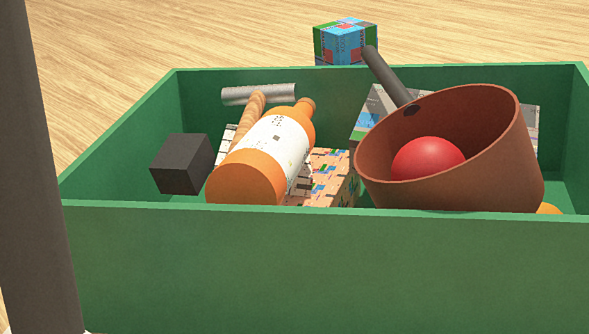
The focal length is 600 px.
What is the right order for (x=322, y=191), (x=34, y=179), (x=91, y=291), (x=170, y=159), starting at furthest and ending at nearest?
(x=322, y=191) > (x=170, y=159) > (x=91, y=291) > (x=34, y=179)

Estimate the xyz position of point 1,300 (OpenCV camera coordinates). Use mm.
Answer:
(-363, 165, 747)

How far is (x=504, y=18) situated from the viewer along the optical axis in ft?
5.337

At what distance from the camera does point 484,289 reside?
553 mm

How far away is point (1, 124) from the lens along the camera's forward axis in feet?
1.323

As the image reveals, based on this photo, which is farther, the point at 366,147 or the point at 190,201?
the point at 190,201

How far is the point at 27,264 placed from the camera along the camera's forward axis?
1.460ft

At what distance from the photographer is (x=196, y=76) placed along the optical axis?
36.87 inches

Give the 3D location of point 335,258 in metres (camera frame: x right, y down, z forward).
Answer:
(0.038, 0.086, 0.568)

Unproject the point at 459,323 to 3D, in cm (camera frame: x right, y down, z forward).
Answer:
(15.8, 14.9, 57.7)

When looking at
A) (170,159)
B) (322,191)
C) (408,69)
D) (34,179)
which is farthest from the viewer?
(408,69)

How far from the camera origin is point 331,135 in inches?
37.06

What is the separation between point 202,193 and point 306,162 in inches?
8.13

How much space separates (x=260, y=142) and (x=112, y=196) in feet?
0.751

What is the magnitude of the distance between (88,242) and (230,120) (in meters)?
0.392

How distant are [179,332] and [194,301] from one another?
0.051 m

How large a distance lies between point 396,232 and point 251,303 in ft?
0.575

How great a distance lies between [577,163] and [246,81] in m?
0.482

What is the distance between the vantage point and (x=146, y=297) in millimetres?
640

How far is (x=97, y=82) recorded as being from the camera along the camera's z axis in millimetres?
1447

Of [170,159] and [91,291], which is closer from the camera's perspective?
[91,291]

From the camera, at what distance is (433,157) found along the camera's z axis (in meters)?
0.598
